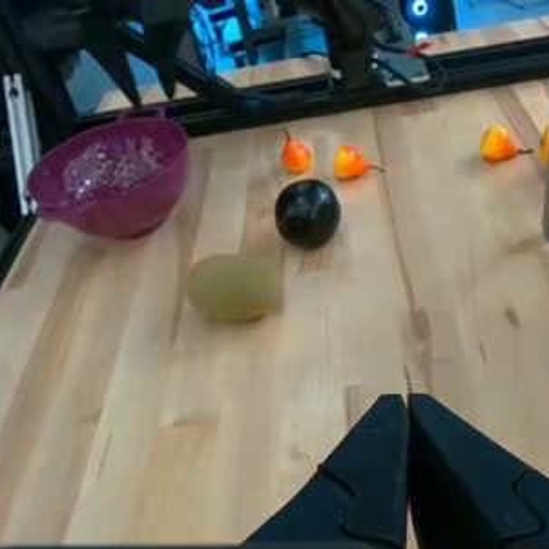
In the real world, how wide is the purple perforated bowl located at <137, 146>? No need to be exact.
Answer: 0.14 m
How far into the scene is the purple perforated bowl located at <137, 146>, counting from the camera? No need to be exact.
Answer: 0.59 m
